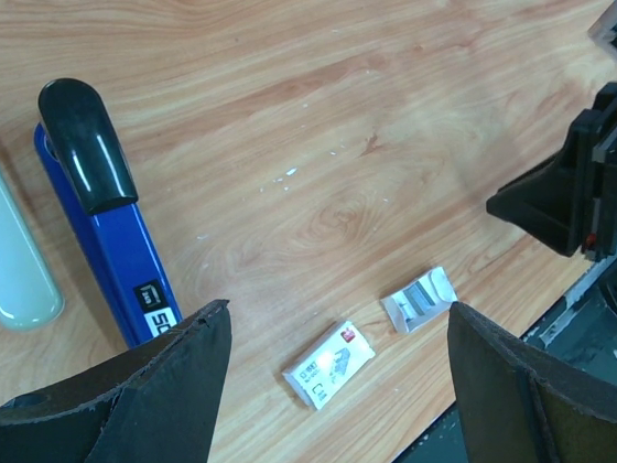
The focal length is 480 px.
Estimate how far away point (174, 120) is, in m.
0.303
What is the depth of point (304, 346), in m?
0.318
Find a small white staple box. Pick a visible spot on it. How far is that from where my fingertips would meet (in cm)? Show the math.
Where the fingertips would meet: at (337, 309), depth: about 14.9 cm
Small white staple box: at (338, 354), depth: about 30.7 cm
Ahead = object depth - fingertip depth = 30.7 - 14.9 = 15.8 cm
Right of the fingertips: about -0.1 cm
Down from the fingertips: about 4.7 cm
Distance = sqrt(ahead^2 + right^2 + down^2) = sqrt(15.8^2 + (-0.1)^2 + 4.7^2) = 16.5 cm
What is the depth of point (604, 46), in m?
0.250
